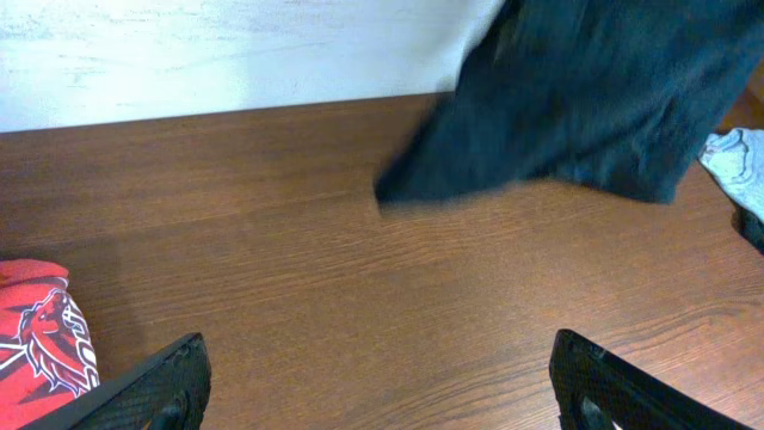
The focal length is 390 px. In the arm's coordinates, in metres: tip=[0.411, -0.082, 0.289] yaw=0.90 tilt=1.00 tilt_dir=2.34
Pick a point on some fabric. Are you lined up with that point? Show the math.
Fabric: at (49, 374)
Spot straight below the gripper: (318, 416)
Offset right in the picture ≈ -0.198 m
Offset up in the picture ≈ 0.021 m
Picture right, in the arm's axes = (cos(yaw), sin(yaw)) = (cos(0.90), sin(0.90)) = (0.622, 0.783)
Picture up, in the arm's axes = (-sin(yaw), cos(yaw)) = (-0.783, 0.622)
Move = offset right × picture right + offset up × picture up = -0.198 × (0.622, 0.783) + 0.021 × (-0.783, 0.622) = (-0.140, -0.142) m
New position = tip + move = (0.411, -0.082) + (-0.140, -0.142) = (0.271, -0.224) m
Distance to move = √((-0.140)² + (-0.142)²) = 0.199 m
Lined up (within 0.02 m)? 0.199 ≥ 0.02, so no
